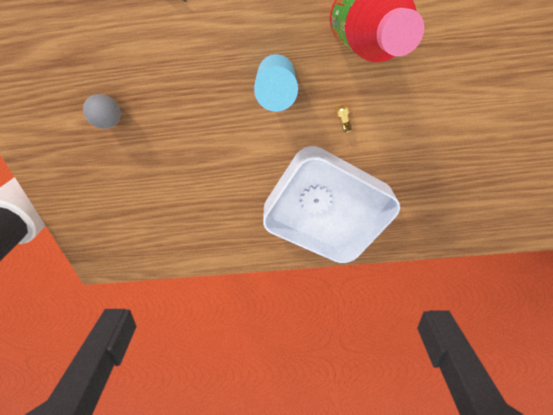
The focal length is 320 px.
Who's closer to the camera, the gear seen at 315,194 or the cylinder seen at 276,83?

cylinder

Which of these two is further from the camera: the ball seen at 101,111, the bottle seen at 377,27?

ball

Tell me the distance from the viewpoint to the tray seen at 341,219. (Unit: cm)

53.4

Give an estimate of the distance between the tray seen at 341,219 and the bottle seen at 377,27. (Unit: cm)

33.0

